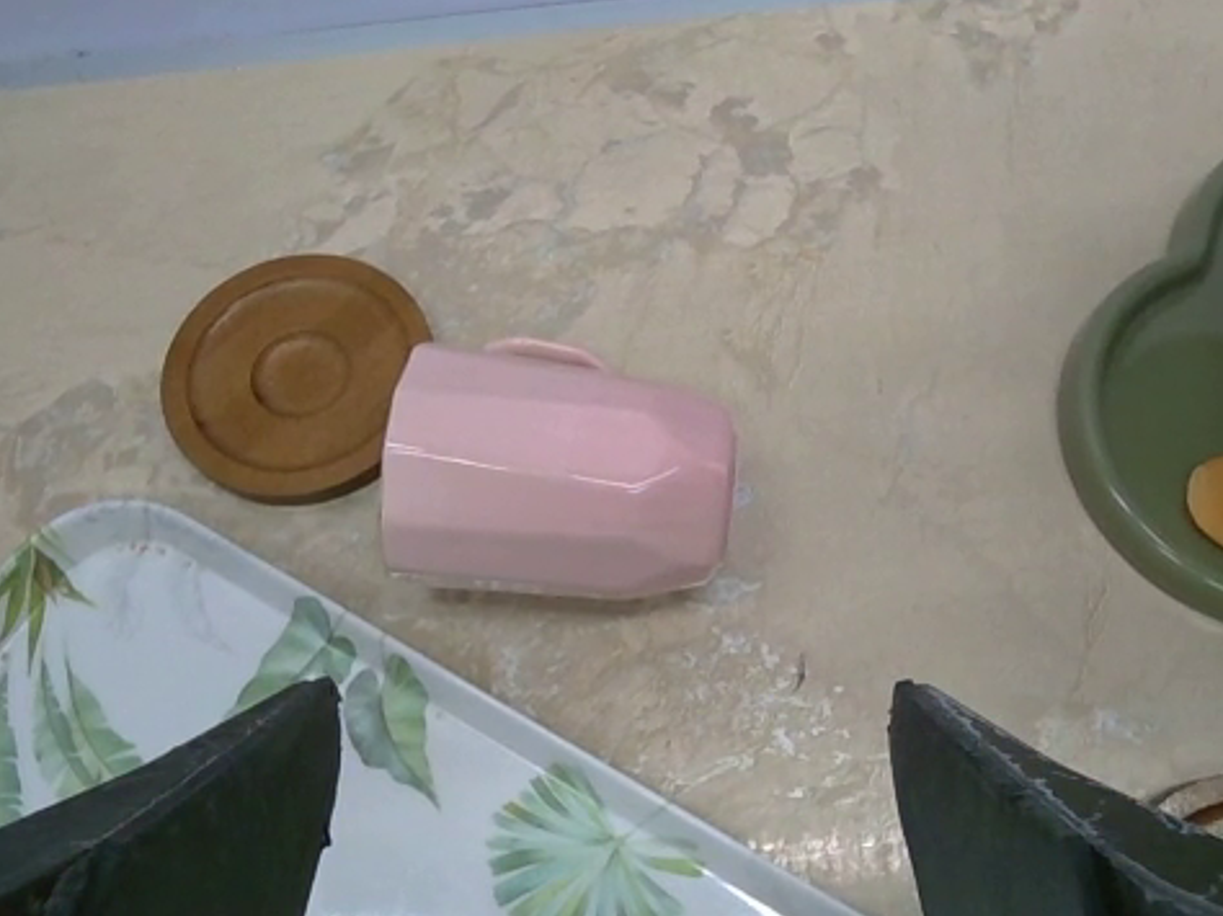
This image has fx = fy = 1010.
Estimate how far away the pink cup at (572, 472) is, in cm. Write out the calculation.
Real span ≈ 11.1 cm
Opposite edges: (382, 455), (734, 488)
Span in pixels = sqrt((734 - 382)^2 + (488 - 455)^2) = 354 px
Distance from the camera = focal length * real span / span in pixels = 1010 * 11.1 / 354 = 31.7 cm
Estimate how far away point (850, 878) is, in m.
0.346
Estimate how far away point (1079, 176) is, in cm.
44.9
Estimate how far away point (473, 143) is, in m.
0.455
